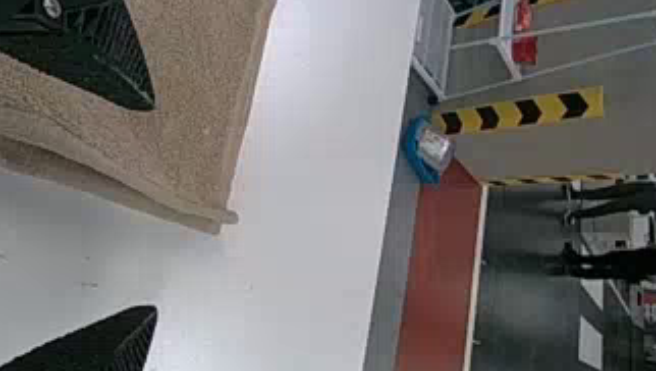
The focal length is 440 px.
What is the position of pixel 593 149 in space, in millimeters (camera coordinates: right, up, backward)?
(1319, 175, -2202)

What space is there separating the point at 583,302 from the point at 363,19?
21.487 ft

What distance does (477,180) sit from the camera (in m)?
2.86

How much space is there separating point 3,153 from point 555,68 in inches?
84.04

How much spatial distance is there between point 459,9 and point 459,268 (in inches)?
60.02

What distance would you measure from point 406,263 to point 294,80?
1.95 meters

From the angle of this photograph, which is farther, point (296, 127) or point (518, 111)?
point (518, 111)

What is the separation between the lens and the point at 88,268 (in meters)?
0.23

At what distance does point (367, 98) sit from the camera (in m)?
0.45

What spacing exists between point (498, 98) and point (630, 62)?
0.54m

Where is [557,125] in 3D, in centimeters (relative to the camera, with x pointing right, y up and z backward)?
(106.8, 27.9, -207.4)

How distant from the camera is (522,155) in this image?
95.36 inches

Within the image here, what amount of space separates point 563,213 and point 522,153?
3.04 meters

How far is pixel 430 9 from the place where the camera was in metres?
2.27

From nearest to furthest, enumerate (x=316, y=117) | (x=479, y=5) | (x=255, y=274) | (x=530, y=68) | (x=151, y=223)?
1. (x=151, y=223)
2. (x=255, y=274)
3. (x=316, y=117)
4. (x=530, y=68)
5. (x=479, y=5)

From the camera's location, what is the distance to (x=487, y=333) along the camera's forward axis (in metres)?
3.02

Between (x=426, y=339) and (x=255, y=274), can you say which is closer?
(x=255, y=274)

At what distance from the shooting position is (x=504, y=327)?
327.7 centimetres

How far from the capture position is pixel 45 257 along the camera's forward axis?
21.4cm

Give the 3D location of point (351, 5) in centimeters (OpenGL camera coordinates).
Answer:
(2.3, 17.6, -44.2)

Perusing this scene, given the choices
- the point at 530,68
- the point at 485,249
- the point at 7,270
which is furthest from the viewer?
the point at 485,249

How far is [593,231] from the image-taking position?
5.80 meters

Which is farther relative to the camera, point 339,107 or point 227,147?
point 339,107
